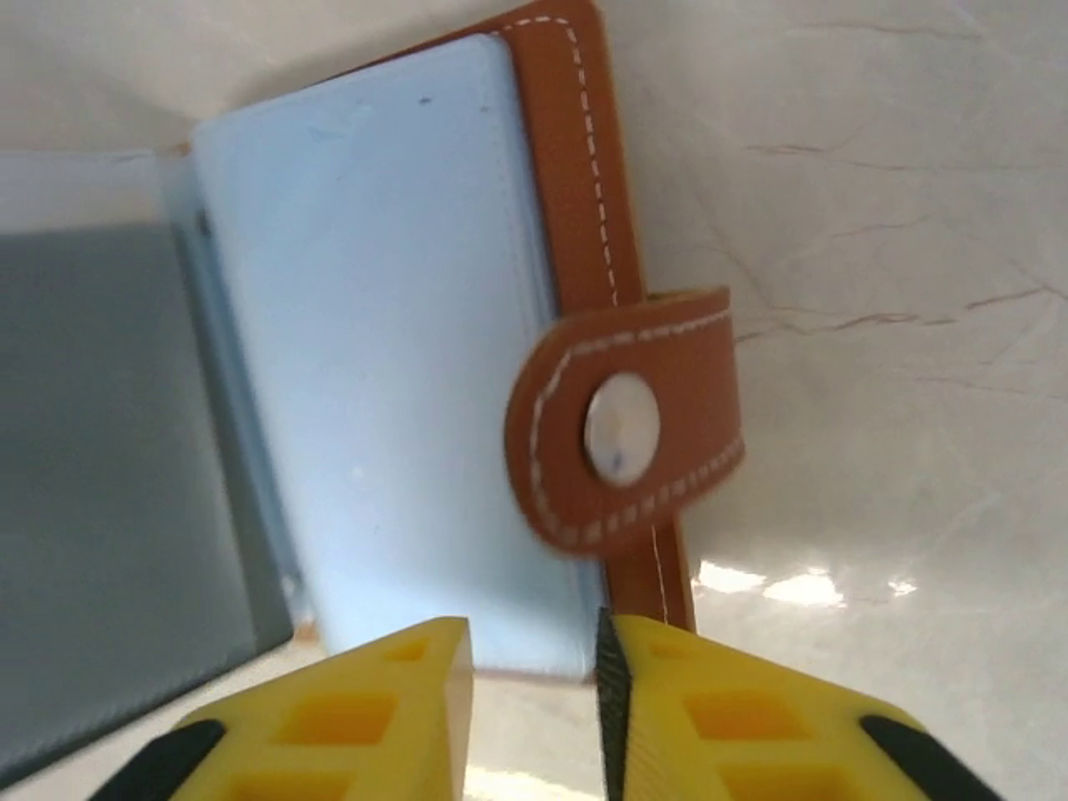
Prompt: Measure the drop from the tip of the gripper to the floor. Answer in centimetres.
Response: 3.2 centimeters.

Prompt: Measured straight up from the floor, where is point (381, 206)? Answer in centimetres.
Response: 2.1 centimeters.

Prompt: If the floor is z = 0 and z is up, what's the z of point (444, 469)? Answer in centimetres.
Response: 2.2 centimeters.

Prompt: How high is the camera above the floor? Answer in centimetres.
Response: 11.1 centimeters.

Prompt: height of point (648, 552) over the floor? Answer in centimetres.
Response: 2.2 centimeters.

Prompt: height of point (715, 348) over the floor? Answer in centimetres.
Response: 1.7 centimeters.

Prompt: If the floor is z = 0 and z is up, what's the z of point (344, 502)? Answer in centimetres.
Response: 1.9 centimeters.

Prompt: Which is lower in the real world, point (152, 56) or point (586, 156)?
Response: Point (152, 56).

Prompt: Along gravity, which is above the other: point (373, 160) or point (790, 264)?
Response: Point (373, 160).

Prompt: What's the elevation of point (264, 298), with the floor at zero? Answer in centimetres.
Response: 1.7 centimeters.

